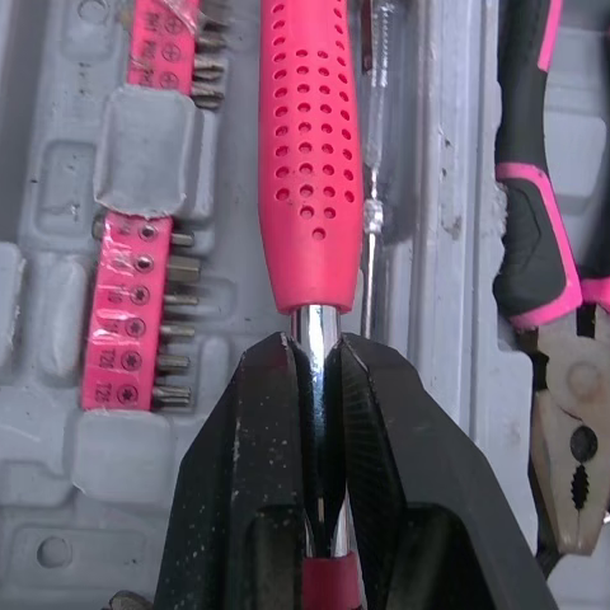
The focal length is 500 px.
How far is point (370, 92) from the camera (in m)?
0.136
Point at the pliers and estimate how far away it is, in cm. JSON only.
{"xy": [583, 381], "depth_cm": 12.9}
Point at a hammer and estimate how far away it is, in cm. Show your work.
Position in the image: (309, 154)
Opposite edges: (271, 279), (356, 279)
Size in the image = 356 − 271 = 85 px
Physical size ≈ 1.7 cm
Depth = focal length × physical size ÷ size in the image = 500 × 1.7 ÷ 85 = 10.0 cm
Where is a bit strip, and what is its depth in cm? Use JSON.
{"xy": [144, 292], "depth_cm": 11.7}
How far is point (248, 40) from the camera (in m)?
0.139
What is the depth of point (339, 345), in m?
0.094
